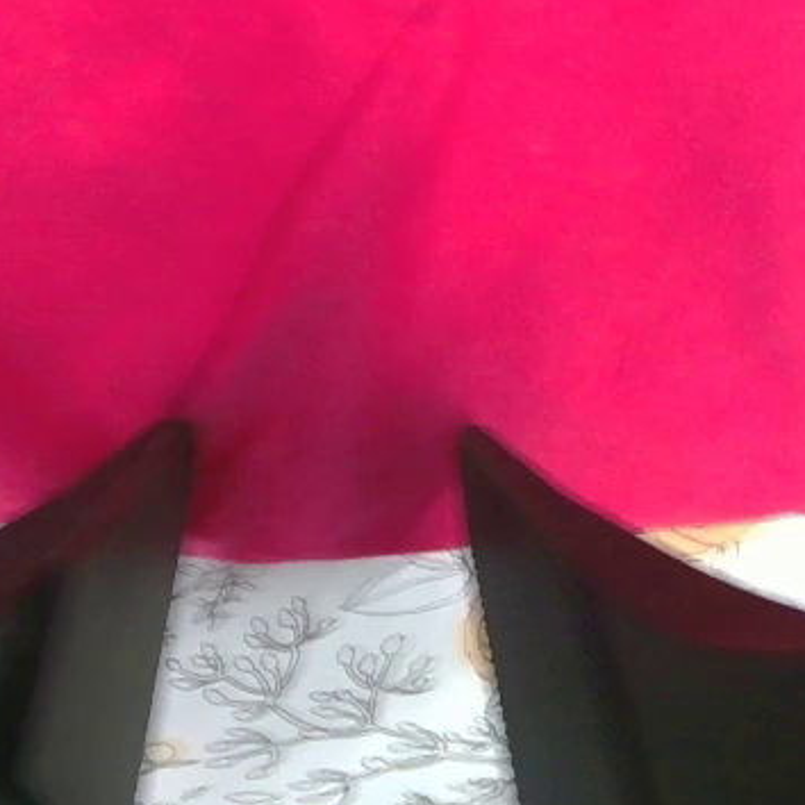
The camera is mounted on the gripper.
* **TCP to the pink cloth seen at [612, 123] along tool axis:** 22 millimetres
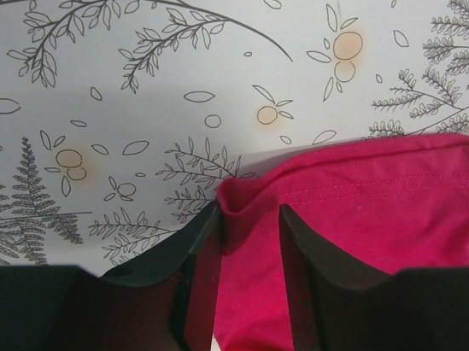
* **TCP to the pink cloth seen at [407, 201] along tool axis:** 15 millimetres
